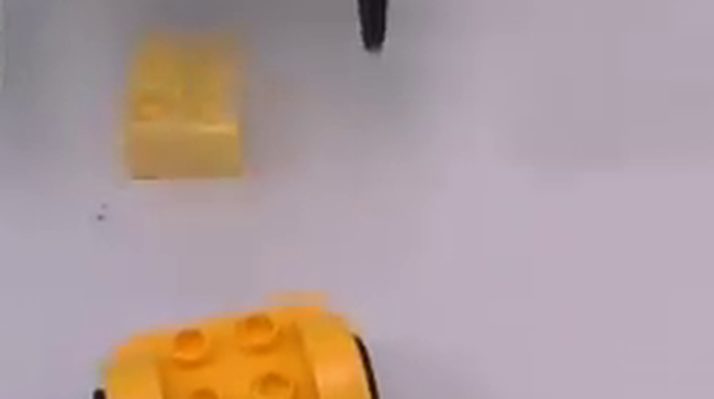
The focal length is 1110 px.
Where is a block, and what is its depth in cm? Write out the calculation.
Location: (184, 136)
Edges: (127, 108), (240, 108)
Apparent size = 240 - 127 = 113 px
Physical size ≈ 3.1 cm
Distance = focal length × physical size / apparent size = 1110 × 3.1 / 113 = 30.5 cm
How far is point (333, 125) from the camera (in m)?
0.335
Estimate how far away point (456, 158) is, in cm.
33.1
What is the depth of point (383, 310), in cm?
29.3
